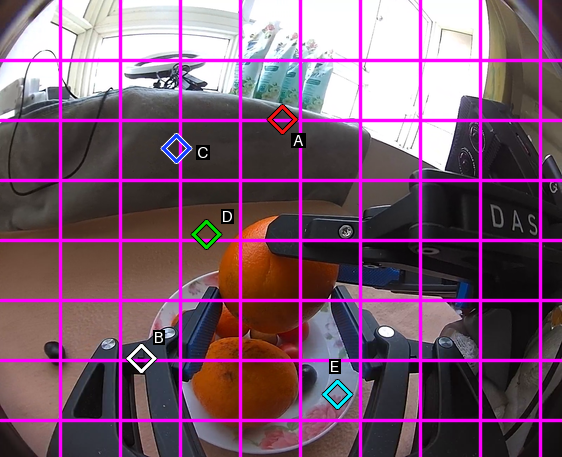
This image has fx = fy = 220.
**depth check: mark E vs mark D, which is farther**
mark D

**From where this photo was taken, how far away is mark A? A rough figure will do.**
31 cm

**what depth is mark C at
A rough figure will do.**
25 cm

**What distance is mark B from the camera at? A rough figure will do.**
6 cm

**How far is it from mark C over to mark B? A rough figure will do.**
26 cm

